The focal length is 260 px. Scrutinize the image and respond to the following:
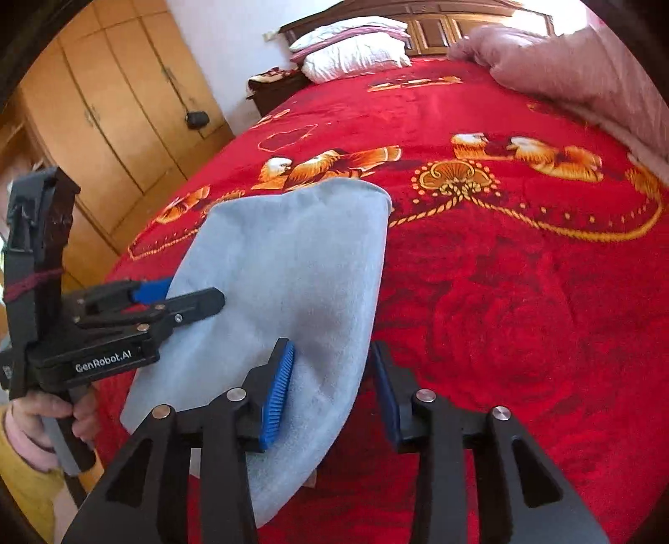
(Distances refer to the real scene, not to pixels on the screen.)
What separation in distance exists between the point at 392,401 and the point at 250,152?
21.95 inches

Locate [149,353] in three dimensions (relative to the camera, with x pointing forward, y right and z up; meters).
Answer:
(0.102, -0.094, -0.037)

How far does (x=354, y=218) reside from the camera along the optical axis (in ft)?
0.496

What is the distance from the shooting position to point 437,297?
0.459 ft

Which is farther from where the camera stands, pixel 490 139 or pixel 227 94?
pixel 227 94

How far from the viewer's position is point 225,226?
18.7 cm

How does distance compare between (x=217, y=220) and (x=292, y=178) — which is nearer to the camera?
(x=217, y=220)

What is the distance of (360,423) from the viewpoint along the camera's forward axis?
0.365 ft

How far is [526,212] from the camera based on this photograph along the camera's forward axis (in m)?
0.155

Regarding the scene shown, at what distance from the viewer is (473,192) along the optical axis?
18.6 cm

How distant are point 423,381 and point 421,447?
0.185 feet

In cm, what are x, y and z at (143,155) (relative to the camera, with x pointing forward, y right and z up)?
(130.9, -138.8, 91.2)

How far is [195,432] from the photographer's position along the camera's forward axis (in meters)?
0.060

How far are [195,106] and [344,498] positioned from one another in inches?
102.48

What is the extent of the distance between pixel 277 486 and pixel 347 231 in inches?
5.36

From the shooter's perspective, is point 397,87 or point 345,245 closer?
point 345,245

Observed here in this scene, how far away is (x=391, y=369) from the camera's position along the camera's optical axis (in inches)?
3.64

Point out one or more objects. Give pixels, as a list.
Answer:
- wooden wardrobe (104, 124)
- wooden headboard (438, 25)
